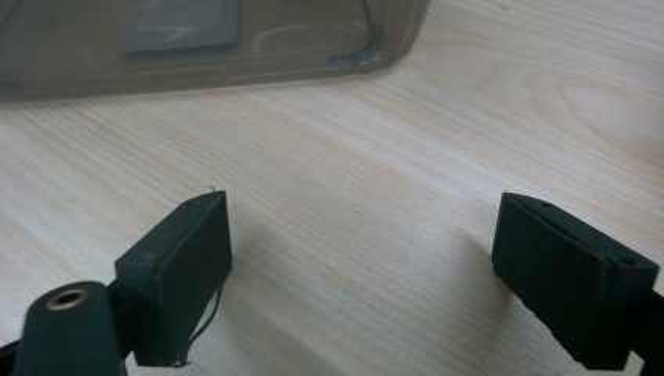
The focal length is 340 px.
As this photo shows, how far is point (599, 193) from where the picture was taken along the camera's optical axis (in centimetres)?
11.4

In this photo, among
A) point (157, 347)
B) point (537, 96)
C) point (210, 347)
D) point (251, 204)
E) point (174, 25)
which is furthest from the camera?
point (174, 25)

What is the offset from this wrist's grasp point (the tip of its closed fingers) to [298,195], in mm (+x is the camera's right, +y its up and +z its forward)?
(-20, 4, 2)

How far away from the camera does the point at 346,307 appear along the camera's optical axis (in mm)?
97

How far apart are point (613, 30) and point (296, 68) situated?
145 millimetres

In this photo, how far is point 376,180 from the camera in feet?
0.383

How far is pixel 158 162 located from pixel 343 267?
75mm

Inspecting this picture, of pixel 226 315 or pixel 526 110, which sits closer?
pixel 226 315

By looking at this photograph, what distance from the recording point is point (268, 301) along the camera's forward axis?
9.8cm

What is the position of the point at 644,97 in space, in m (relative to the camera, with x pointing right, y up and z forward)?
(0.125, 0.036, 0.135)

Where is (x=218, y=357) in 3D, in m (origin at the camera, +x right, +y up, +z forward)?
(-0.030, -0.046, 0.091)

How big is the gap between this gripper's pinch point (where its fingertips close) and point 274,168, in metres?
0.032

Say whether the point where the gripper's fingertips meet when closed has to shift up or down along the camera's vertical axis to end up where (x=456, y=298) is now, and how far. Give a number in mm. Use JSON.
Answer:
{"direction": "down", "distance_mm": 25}

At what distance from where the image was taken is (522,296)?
0.079m

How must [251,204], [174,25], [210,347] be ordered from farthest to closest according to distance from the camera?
[174,25] > [251,204] > [210,347]

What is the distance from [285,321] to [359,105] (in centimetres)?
8.3

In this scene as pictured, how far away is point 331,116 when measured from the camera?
13.1cm

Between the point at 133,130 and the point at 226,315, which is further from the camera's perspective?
the point at 133,130

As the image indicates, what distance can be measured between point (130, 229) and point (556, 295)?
0.118 m

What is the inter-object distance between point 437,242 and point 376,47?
90 mm

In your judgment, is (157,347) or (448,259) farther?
(448,259)

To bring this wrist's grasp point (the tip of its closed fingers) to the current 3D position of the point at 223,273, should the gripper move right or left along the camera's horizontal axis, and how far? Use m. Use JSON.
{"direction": "left", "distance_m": 0.039}

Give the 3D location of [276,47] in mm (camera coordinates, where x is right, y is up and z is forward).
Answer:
(-24, 61, 149)

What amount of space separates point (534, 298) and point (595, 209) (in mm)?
58

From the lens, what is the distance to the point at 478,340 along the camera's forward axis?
9.2cm

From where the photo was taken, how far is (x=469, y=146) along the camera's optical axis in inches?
4.87

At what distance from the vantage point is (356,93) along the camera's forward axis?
0.137 meters
